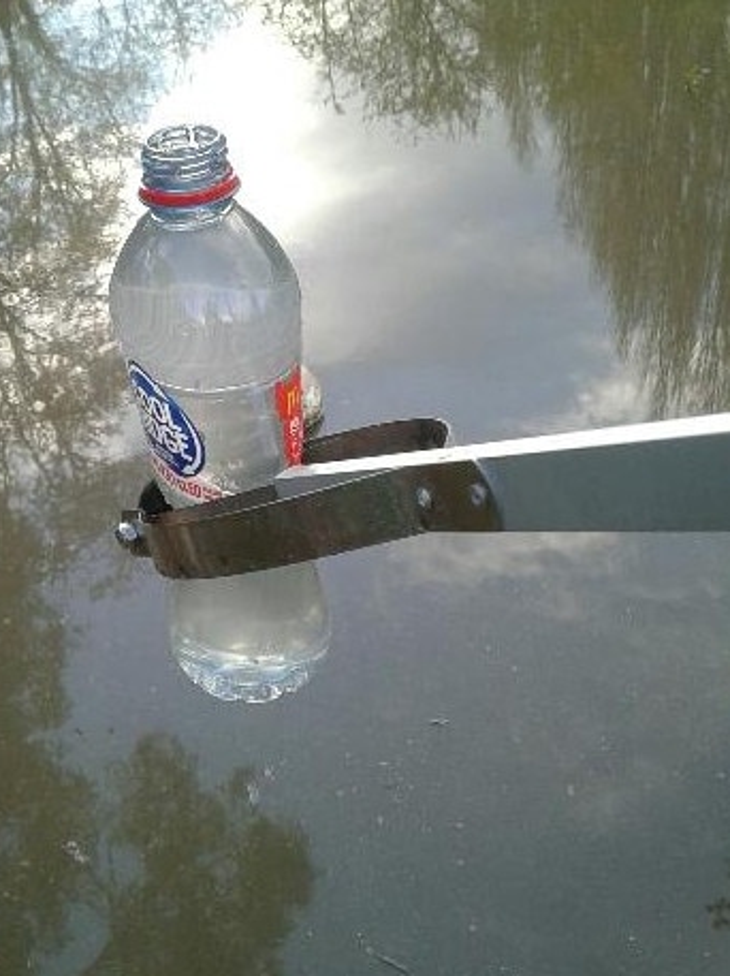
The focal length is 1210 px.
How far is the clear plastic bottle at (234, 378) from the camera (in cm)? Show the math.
Edge pixels: (169, 125), (277, 699)
Actual size ≈ 20.2 cm
Size in the image = √((277 − 169)² + (699 − 125)²) = 584 px
Depth = focal length × actual size ÷ size in the image = 1210 × 20.2 ÷ 584 = 41.9 cm
